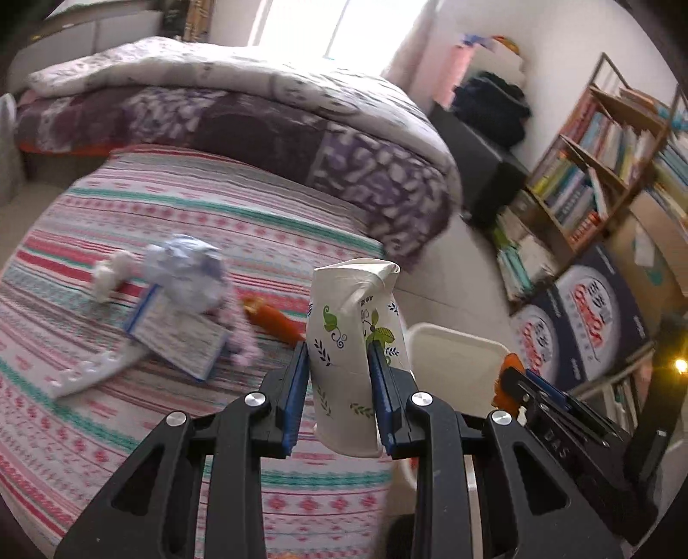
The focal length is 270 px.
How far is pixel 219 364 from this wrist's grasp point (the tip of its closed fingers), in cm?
15.6

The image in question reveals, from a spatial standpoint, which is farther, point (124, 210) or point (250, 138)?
point (250, 138)

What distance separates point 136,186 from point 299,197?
0.917 feet

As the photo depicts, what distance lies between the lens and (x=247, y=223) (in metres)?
0.335

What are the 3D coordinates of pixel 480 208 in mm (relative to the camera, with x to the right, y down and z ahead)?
(670, -363, 1091)

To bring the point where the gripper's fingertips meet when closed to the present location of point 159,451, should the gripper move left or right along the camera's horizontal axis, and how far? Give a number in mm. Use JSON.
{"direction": "left", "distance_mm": 49}

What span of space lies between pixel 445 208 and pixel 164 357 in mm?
594

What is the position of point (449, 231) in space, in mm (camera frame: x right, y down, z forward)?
(486, -236, 1076)

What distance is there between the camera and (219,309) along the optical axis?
0.250 metres

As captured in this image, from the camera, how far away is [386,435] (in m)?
0.069

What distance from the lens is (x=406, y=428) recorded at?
6.8 centimetres

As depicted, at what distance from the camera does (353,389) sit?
102 mm

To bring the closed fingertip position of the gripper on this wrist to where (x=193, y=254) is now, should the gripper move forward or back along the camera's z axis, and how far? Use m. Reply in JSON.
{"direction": "forward", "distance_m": 0.063}

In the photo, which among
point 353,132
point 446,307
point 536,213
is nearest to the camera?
point 353,132

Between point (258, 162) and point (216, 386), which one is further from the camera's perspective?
point (258, 162)

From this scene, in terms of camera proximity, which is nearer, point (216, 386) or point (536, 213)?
point (216, 386)

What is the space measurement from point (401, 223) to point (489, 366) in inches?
12.11

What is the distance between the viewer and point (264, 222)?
0.345 meters

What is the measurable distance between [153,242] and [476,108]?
69.33 inches

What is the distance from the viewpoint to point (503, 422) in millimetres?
60

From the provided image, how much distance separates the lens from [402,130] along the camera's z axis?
1.599 feet

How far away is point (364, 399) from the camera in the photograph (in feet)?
0.329

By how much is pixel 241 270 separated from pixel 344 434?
24.1 cm

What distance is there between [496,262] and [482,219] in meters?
0.226

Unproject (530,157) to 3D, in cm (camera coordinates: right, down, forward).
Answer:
(117.4, -78.0, 116.6)

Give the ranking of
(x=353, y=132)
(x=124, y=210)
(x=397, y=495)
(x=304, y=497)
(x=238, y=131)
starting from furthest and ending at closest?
(x=353, y=132), (x=238, y=131), (x=124, y=210), (x=397, y=495), (x=304, y=497)

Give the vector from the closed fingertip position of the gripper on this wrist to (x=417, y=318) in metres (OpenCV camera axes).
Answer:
(0.218, 0.058, 0.578)
